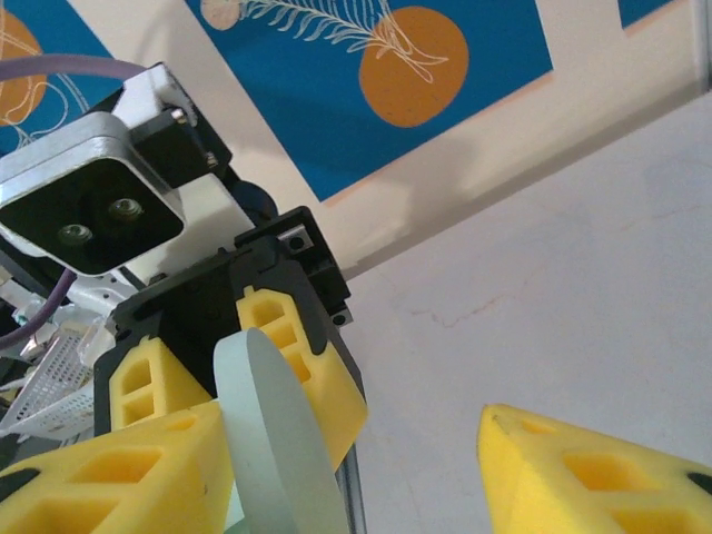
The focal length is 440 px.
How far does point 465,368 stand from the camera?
0.51 meters

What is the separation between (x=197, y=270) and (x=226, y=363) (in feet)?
0.29

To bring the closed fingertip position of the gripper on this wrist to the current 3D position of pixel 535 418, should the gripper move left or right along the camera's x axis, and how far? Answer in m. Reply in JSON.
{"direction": "right", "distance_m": 0.033}

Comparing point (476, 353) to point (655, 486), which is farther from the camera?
point (476, 353)

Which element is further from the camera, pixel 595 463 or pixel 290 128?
pixel 290 128

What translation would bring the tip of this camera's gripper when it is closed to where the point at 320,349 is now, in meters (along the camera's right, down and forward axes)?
(-0.011, -0.009, 0.037)

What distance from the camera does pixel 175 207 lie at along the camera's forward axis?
144 mm

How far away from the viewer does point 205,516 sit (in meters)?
0.07

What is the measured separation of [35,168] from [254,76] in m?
0.55

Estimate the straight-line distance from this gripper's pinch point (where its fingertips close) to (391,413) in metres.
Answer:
0.44

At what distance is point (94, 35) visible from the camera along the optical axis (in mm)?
566

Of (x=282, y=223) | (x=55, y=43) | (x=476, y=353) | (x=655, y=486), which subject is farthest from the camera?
(x=55, y=43)

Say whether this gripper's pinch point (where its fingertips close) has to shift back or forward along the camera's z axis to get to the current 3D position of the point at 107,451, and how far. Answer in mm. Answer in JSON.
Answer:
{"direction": "back", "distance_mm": 24}

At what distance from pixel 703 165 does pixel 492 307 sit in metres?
0.32

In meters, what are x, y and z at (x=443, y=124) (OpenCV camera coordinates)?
(0.140, -0.224, 0.684)

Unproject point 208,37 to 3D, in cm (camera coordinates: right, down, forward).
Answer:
(-19.5, -30.9, 58.2)

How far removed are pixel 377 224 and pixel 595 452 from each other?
2.316ft

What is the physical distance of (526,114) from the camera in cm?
69.2

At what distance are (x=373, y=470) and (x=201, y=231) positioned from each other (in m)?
0.38

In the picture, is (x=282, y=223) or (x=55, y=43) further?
(x=55, y=43)

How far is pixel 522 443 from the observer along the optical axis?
0.07 m

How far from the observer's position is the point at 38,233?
13.0cm

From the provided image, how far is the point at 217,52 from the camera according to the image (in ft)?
1.95

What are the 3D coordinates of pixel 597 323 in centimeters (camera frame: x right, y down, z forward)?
(26.1, 6.0, 46.4)

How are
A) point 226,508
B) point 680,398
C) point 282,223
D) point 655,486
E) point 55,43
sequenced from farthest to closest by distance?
point 55,43 > point 680,398 > point 282,223 > point 226,508 > point 655,486

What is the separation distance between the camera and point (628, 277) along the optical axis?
19.08 inches

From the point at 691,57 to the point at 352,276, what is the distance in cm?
64.2
